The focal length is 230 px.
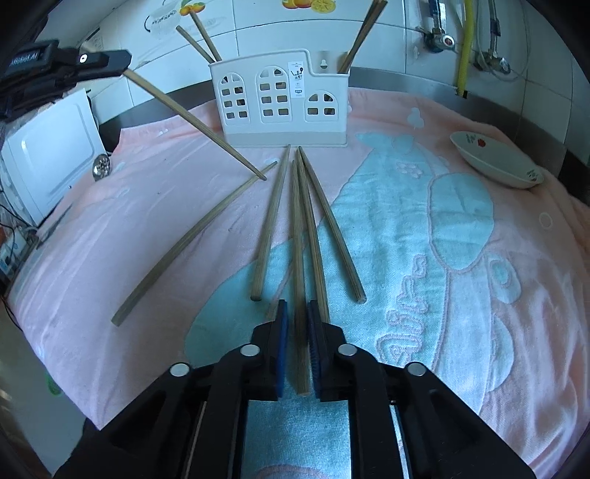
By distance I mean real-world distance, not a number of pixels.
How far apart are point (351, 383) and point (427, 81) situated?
483mm

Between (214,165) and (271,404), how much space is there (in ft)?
0.917

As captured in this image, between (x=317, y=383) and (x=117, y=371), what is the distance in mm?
132

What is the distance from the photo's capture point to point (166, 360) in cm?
10.8

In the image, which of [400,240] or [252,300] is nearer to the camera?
[252,300]

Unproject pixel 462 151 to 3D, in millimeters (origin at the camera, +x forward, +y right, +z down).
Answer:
(237, 244, -144)

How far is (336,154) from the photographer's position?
27.1 cm

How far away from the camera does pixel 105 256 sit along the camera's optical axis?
174 millimetres

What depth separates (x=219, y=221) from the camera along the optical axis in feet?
0.627

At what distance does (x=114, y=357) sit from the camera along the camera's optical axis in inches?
4.13

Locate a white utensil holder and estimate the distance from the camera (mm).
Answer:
(280, 107), 258 mm

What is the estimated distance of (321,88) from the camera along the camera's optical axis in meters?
0.231

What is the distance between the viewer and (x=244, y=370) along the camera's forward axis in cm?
6.7

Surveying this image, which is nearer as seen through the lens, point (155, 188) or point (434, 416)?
point (434, 416)

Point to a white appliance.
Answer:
(48, 155)

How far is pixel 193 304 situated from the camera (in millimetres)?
136

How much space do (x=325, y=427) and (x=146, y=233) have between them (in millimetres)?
219

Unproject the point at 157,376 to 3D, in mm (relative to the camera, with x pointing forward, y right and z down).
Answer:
(100, -80, 74)

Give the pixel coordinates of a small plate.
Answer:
(498, 162)

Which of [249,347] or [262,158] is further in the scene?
[262,158]
